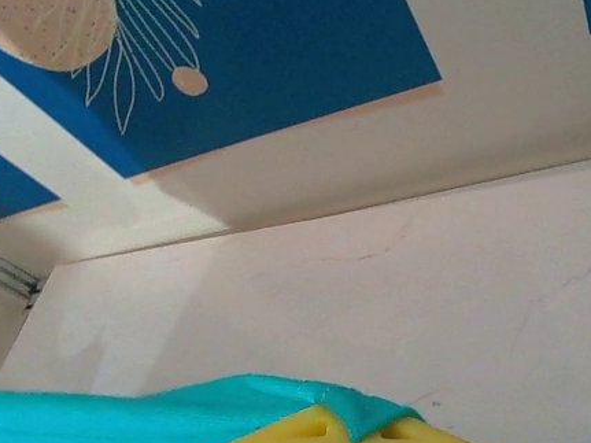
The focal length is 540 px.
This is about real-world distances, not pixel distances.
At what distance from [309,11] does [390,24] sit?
6.7 centimetres

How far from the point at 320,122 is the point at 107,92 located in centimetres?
22.1

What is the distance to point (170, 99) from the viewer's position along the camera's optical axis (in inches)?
22.24

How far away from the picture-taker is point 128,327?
730 millimetres

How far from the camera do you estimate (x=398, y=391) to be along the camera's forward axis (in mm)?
462

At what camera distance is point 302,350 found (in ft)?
1.79

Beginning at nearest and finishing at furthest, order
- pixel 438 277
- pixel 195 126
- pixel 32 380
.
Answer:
pixel 438 277 < pixel 195 126 < pixel 32 380

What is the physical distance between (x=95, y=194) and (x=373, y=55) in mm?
435

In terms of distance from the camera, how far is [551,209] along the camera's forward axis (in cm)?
48.0

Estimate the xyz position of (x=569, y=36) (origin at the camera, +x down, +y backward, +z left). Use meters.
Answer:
(-0.148, -0.412, -0.219)

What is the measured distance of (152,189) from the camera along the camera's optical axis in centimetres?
70.1

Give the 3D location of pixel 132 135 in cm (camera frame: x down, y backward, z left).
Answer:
(-9.6, -62.2, 18.0)

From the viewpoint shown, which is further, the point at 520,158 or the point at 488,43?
the point at 520,158

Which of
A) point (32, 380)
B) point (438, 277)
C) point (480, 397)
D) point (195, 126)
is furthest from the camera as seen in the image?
point (32, 380)

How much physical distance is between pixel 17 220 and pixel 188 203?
0.30 m

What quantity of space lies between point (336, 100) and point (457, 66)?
119mm

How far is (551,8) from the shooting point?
0.40 m

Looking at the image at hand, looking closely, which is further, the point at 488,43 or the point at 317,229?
the point at 317,229

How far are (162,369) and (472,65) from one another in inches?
18.76

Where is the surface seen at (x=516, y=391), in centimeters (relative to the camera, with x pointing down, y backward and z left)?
(13.4, -40.5, -17.4)

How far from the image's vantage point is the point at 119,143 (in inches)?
25.11

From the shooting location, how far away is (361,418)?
8.1cm

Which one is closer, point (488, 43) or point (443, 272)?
point (488, 43)
